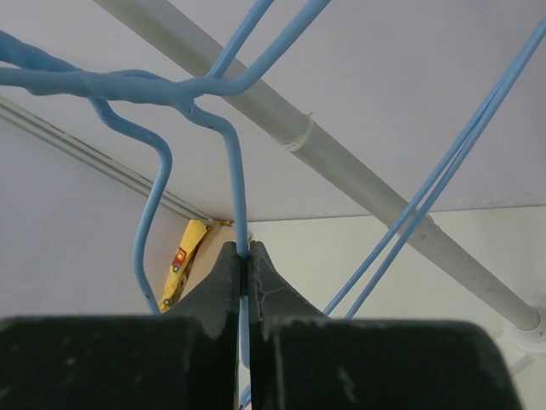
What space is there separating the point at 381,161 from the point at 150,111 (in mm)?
358

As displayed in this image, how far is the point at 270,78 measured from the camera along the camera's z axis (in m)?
0.412

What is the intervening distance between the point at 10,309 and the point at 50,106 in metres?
0.413

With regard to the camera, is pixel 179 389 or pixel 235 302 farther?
pixel 235 302

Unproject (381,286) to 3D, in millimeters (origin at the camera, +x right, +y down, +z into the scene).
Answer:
(160, 121, 559)

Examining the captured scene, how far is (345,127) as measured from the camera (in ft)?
1.480

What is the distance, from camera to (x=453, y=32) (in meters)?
0.299

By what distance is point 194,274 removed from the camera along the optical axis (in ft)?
2.812

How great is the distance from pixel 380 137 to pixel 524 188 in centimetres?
17.5

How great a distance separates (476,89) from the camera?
341 mm

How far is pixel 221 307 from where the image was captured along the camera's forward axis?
0.080 metres

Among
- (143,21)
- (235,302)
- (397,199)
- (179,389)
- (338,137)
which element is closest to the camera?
(179,389)

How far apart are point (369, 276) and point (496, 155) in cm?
25.4

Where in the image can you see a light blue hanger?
[235,172]

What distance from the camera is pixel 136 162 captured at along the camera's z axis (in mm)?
799

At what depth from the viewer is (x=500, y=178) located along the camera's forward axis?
44.2cm

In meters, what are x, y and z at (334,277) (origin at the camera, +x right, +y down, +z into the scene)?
(0.104, 0.123, 0.634)

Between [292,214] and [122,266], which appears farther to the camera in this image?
[122,266]
